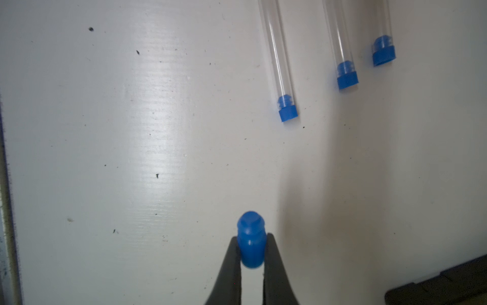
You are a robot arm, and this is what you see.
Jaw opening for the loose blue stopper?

0.015 m

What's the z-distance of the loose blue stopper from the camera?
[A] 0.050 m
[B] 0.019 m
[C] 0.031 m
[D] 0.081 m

[D] 0.081 m

